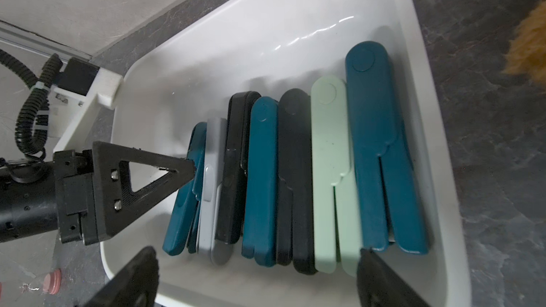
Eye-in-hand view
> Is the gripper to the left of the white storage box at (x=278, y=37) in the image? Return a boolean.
true
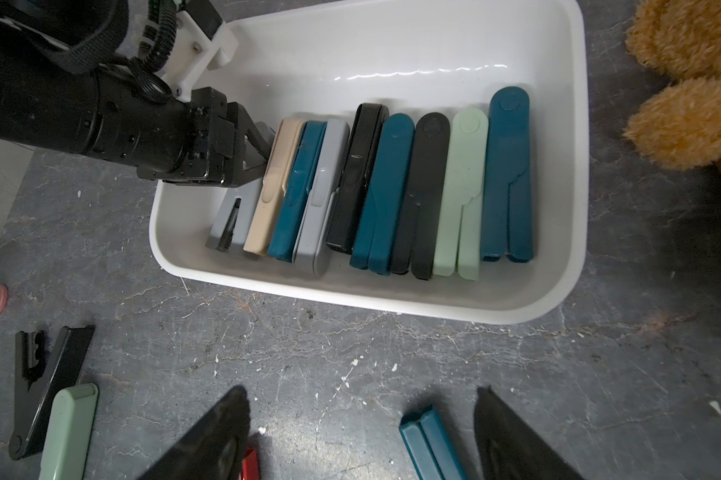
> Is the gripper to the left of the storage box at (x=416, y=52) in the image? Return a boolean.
true
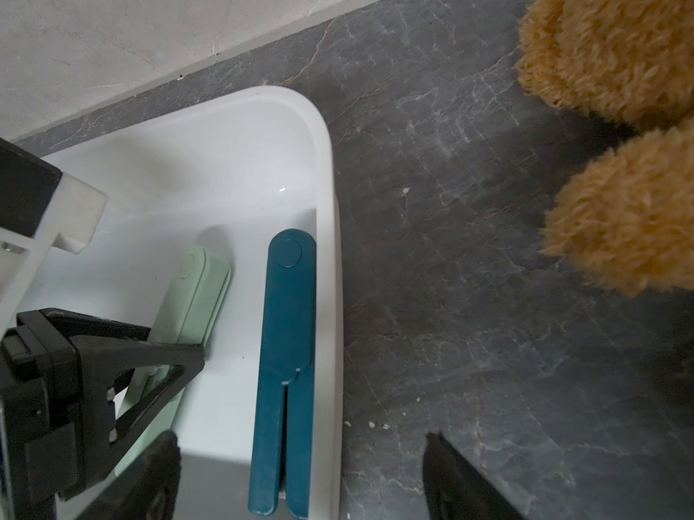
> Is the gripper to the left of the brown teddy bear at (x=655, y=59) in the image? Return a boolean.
true
